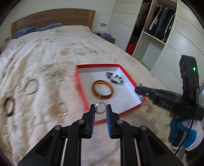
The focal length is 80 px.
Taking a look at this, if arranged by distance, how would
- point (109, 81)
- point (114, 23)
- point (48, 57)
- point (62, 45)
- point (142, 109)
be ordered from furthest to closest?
1. point (114, 23)
2. point (62, 45)
3. point (48, 57)
4. point (109, 81)
5. point (142, 109)

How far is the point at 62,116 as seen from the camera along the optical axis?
0.594ft

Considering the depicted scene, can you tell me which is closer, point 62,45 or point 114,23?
point 62,45

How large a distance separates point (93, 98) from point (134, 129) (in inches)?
7.22

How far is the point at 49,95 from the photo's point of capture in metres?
0.199

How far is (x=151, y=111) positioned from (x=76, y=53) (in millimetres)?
480

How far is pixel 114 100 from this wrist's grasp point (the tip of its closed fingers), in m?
0.134

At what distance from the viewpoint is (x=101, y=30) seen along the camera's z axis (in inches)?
64.04

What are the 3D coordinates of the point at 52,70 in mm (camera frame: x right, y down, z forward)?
(-203, -66, 279)

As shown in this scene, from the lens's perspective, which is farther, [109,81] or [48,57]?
[48,57]

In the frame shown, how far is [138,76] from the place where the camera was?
1.218 ft

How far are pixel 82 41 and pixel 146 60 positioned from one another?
160.5 cm

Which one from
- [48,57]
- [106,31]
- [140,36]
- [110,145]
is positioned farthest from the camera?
[106,31]

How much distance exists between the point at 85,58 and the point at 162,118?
0.461 m

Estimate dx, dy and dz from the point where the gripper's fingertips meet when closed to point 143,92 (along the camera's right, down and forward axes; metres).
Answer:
(0.094, -0.019, 0.023)

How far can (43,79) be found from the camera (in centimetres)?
23.0

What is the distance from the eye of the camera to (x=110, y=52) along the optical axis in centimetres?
52.8

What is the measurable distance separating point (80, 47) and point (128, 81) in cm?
39.7

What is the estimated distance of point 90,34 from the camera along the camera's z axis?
957 millimetres

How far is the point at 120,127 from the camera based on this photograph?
7.2 centimetres

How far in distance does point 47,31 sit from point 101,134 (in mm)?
1315

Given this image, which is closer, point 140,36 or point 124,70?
point 124,70

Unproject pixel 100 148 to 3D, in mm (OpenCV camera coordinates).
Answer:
(0, 148, 143)

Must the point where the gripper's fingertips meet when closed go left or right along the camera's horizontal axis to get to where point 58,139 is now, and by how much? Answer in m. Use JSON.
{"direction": "left", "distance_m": 0.038}

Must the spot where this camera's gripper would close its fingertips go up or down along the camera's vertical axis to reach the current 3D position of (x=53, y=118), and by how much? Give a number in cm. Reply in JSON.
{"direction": "down", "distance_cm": 5.1}

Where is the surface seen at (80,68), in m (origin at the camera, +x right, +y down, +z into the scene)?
(-0.075, -0.065, 0.279)

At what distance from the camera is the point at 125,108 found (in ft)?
0.808
